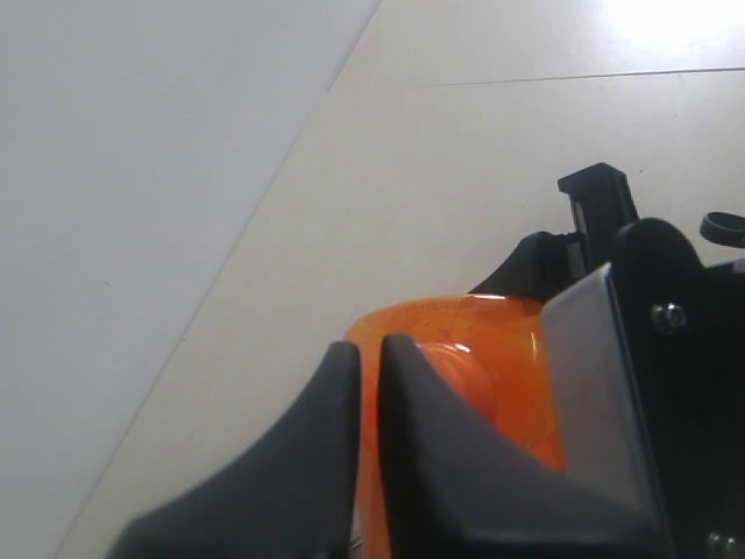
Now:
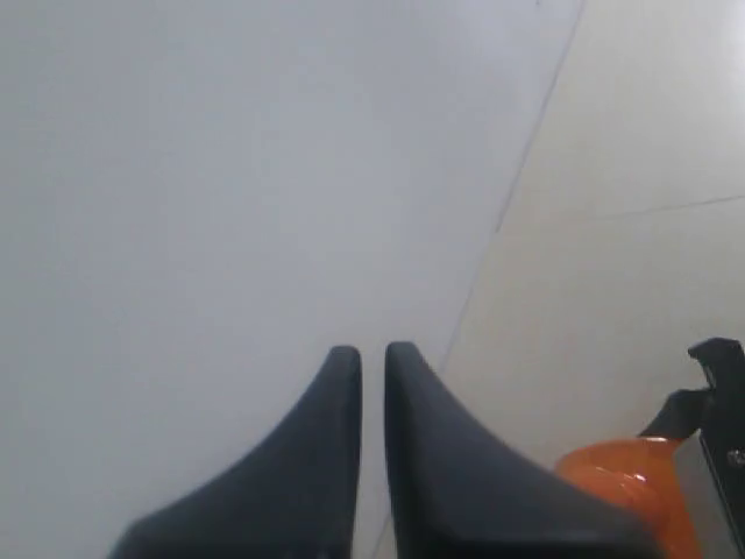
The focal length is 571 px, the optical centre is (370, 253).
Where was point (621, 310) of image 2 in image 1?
[451, 160]
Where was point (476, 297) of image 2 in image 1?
[287, 136]
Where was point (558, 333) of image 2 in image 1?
[377, 183]
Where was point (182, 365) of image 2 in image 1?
out of view
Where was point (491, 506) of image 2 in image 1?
on the gripper
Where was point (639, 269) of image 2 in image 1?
[478, 116]
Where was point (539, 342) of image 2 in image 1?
[354, 192]
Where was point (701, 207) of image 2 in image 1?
[552, 54]
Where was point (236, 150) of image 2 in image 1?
out of view
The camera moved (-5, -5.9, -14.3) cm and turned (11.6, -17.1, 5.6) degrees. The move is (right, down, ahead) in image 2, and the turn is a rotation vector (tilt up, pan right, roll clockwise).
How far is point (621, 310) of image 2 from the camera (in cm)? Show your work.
Match in image 1: (451, 160)
Lens distortion: small
Corrected for the turn = (451, 160) rotated by (-11.6, 17.1, -5.6) degrees = (631, 257)
Parallax in y = 257 - 310 = -53 px
Pixels from centre = 257 - 253 = 4 px
Depth = (focal length × move down - pixels from centre × move ahead) / parallax = (571 × (-5.9) - 4 × (-14.3)) / (-53) = (-3368.9 - (-57.2)) / (-53) = -3311.7 / (-53) = 62.5 cm
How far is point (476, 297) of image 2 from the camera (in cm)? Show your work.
Match in image 1: (287, 136)
Lens distortion: small
Corrected for the turn = (287, 136) rotated by (-11.6, 17.1, -5.6) degrees = (454, 254)
Parallax in y = 254 - 297 = -43 px
Pixels from centre = 254 - 253 = 1 px
Depth = (focal length × move down - pixels from centre × move ahead) / parallax = (571 × (-5.9) - 1 × (-14.3)) / (-43) = (-3368.9 - (-14.3)) / (-43) = -3354.6 / (-43) = 78.0 cm
